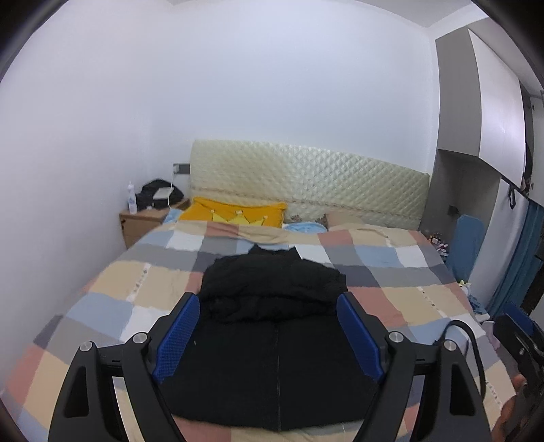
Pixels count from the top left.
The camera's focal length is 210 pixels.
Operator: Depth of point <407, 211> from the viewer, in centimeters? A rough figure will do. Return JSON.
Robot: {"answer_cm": 129}
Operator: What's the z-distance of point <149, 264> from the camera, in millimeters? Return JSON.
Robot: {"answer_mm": 799}
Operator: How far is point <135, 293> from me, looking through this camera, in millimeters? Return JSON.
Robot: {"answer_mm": 630}
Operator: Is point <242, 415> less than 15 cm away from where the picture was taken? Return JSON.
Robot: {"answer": false}
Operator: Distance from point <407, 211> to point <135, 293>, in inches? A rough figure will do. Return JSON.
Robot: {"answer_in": 67}
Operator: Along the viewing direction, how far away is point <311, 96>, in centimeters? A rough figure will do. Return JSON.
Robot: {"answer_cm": 115}
